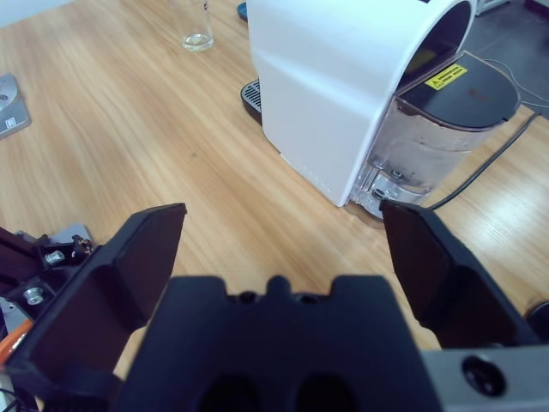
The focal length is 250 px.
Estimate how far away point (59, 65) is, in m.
0.499
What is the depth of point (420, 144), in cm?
20.1
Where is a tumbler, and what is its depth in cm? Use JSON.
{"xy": [197, 26], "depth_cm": 48.7}
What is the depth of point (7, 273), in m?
0.221
